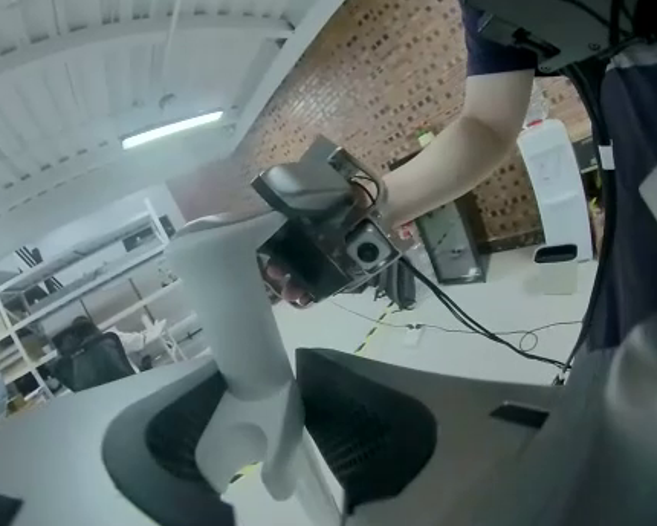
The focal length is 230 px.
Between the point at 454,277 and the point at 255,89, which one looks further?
the point at 255,89

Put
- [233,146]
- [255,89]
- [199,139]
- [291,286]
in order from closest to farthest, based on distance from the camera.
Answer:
[291,286] < [255,89] < [199,139] < [233,146]

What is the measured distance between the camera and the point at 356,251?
0.214 metres

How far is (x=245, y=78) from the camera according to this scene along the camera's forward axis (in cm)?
225.5

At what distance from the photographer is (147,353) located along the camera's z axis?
1474 mm

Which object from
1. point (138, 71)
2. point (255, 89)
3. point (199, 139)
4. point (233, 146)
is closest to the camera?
point (138, 71)

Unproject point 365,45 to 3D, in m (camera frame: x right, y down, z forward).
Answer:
(0.441, -1.797, 1.499)

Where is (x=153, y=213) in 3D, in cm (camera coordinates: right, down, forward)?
(-186.7, -50.5, 197.7)

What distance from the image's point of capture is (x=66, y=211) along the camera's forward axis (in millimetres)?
1625

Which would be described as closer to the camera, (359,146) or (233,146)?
(359,146)

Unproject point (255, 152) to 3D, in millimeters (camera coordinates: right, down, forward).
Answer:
(-1044, -1680, 3101)

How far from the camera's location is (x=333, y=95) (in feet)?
6.417

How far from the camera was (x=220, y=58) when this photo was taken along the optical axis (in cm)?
167.4

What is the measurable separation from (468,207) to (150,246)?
325.3 centimetres

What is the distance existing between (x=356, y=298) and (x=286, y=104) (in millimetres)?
2350

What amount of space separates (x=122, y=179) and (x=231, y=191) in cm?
215.9

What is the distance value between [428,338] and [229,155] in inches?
148.07

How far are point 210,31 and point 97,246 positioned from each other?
2581 mm

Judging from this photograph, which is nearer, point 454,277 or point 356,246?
point 356,246

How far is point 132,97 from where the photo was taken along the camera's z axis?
134.6 cm

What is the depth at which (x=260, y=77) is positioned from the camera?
2274mm

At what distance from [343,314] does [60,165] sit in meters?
3.572

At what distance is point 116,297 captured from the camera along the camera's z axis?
276.1cm
